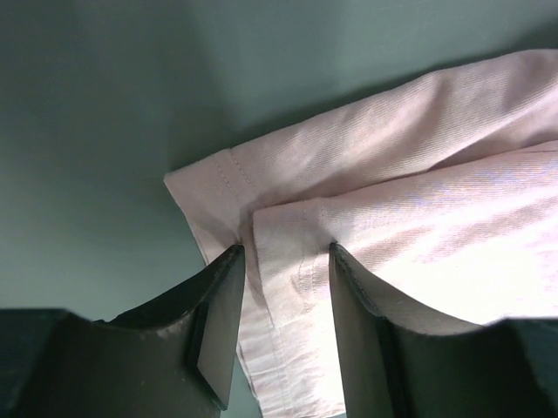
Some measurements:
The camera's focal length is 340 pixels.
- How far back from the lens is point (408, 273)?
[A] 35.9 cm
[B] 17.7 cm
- B
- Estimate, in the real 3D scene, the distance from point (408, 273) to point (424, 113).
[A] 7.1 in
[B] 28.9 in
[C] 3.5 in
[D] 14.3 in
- C
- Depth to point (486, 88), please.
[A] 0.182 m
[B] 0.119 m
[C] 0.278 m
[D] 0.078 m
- B
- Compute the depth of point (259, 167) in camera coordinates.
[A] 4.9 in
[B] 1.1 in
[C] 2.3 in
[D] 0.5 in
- A
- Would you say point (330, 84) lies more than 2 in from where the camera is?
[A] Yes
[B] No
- A
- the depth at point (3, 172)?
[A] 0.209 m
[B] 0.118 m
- B
